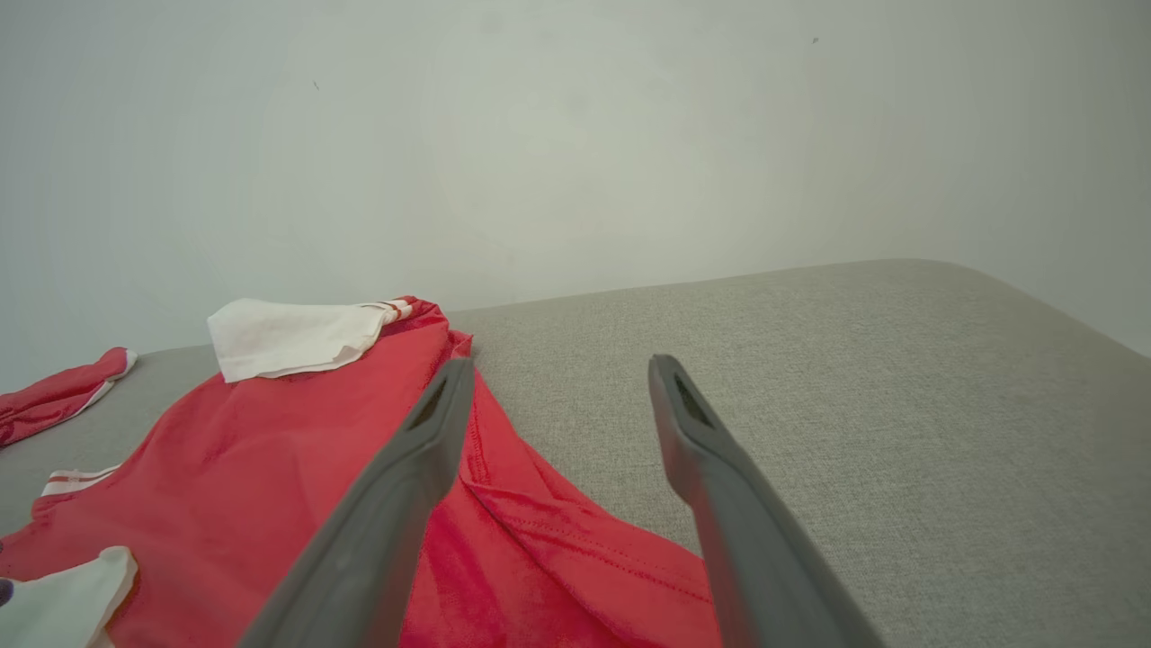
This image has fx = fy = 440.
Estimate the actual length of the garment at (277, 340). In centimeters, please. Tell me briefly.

The longest side of the garment at (277, 340) is approximately 12.8 centimetres.

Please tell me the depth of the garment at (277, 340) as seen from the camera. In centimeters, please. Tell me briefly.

The garment at (277, 340) is at a depth of 33.1 centimetres.

